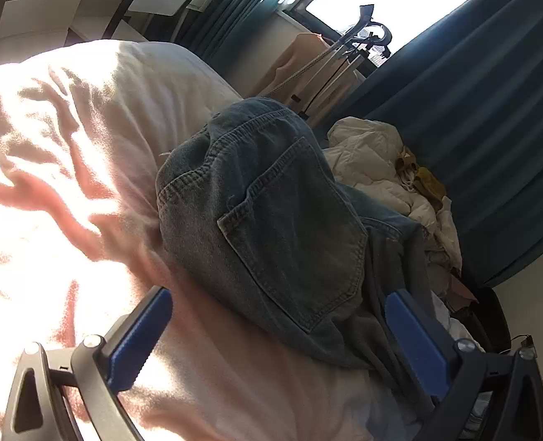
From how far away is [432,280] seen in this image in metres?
0.91

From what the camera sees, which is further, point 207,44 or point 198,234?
point 207,44

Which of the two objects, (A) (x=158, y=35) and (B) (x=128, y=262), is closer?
(B) (x=128, y=262)

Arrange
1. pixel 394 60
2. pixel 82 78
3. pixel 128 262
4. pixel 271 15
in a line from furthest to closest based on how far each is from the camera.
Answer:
pixel 271 15
pixel 394 60
pixel 82 78
pixel 128 262

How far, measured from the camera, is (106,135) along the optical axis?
0.20 m

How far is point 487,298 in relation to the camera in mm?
1247

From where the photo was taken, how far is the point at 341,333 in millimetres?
231

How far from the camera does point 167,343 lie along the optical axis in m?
0.15

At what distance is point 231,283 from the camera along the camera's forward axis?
182 millimetres

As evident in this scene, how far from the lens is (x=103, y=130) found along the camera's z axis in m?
0.20

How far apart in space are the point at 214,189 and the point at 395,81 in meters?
1.26

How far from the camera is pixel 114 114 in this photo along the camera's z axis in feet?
0.71

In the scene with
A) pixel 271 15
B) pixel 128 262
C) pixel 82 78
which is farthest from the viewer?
pixel 271 15

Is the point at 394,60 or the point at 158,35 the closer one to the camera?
the point at 394,60

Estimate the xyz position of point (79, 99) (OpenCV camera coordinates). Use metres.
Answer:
(-0.199, -0.122, 0.183)

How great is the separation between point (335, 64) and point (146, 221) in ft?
3.87

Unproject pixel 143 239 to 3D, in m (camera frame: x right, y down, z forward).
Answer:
(-0.097, 0.015, 0.176)

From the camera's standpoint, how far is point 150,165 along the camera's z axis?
9.12 inches

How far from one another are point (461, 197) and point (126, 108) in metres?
1.58

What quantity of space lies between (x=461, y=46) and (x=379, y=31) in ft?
1.75

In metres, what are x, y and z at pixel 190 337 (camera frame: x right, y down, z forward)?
(-0.058, 0.084, 0.163)

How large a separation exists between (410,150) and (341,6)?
0.94 m
